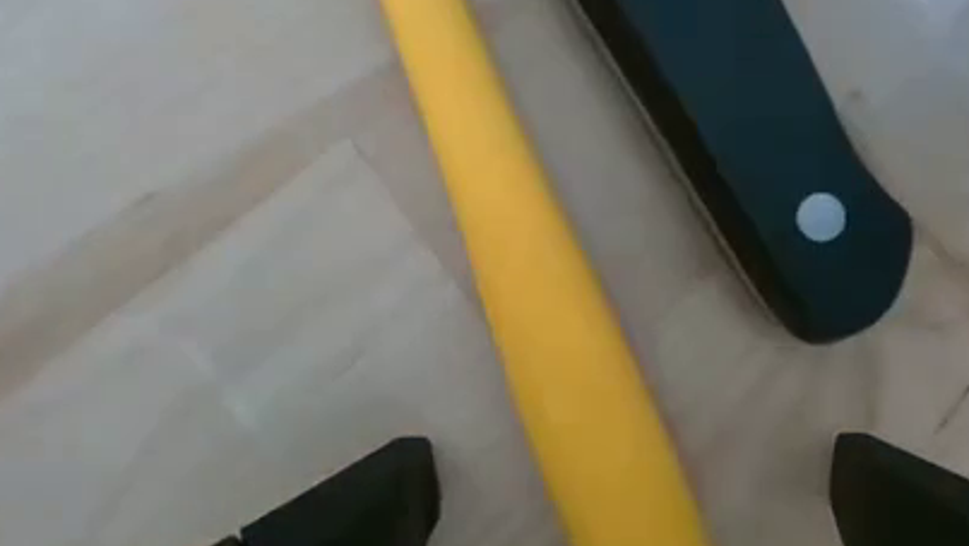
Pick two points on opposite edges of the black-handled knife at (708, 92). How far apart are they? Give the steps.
True size: about 2.0 cm
Endpoints: (652, 127), (800, 37)
Size in pixels = sqrt((800 - 652)^2 + (127 - 37)^2) = 173 px
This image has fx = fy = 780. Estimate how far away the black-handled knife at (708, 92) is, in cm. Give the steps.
Distance from the camera = focal length * true size / size in pixels = 780 * 2.0 / 173 = 9.0 cm
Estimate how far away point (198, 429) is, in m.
0.096
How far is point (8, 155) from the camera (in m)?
0.094
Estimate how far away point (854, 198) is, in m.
0.089
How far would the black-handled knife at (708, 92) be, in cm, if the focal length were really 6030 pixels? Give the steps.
Distance from the camera = focal length * true size / size in pixels = 6030 * 2.0 / 173 = 69.7 cm
